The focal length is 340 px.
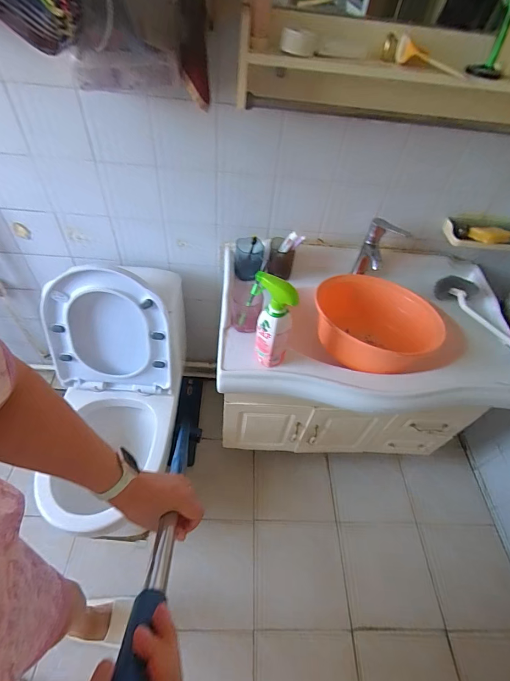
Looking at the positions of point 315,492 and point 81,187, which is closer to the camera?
point 81,187

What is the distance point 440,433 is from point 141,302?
977mm

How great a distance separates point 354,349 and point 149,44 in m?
0.71

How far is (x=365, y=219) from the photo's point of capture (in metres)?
1.07

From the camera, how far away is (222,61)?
26.10 inches

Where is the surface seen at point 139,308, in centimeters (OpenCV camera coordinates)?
(-30.9, -8.6, 90.8)

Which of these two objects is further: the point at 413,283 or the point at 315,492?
the point at 315,492

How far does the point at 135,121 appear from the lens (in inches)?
29.04

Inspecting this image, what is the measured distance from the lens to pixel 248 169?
851mm

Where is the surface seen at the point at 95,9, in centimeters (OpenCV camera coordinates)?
(-23.0, -47.7, 48.9)

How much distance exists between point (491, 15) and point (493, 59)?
0.14 meters

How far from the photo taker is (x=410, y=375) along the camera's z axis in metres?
0.83

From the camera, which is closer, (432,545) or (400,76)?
(400,76)

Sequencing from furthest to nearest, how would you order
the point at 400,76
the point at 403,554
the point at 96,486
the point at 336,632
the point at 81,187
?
the point at 403,554, the point at 336,632, the point at 81,187, the point at 400,76, the point at 96,486

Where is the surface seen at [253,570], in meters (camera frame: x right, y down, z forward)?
(-0.006, 0.760, 1.124)

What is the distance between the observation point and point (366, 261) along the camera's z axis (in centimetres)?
100.3

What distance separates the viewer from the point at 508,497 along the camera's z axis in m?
1.24

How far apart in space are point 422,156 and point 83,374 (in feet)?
3.64

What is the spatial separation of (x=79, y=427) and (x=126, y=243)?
77.3 centimetres

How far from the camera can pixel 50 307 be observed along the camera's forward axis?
882 mm

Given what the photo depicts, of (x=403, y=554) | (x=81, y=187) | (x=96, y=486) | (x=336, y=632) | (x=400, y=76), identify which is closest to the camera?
(x=96, y=486)

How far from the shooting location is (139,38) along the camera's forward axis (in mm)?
581

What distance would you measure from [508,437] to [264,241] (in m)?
1.15
